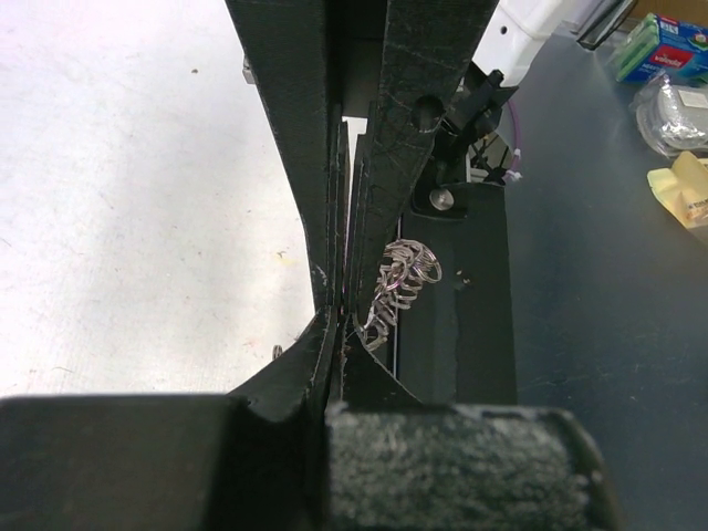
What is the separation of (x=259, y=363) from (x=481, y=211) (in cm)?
32.0

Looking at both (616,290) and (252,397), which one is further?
(616,290)

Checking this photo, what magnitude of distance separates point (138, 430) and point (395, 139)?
9.3cm

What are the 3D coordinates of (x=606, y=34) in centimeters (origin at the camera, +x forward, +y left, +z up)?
(66.1, -39.2, 36.3)

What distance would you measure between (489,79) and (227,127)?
0.982 feet

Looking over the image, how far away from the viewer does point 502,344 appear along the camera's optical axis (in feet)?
1.593

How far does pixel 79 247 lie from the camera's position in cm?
43.8

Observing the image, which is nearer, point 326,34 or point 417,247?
point 326,34

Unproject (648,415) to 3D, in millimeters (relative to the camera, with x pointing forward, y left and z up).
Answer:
(488, -338, -165)

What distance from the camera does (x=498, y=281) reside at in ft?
1.678

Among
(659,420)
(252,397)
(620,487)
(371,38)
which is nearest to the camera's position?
(252,397)

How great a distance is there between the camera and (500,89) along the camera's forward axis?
41.9cm

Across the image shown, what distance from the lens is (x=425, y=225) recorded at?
1.708ft

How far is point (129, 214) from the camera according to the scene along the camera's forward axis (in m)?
0.460

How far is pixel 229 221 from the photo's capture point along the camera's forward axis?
47.7 cm

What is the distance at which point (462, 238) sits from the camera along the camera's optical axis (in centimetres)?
52.2

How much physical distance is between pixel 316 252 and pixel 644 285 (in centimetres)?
56.4
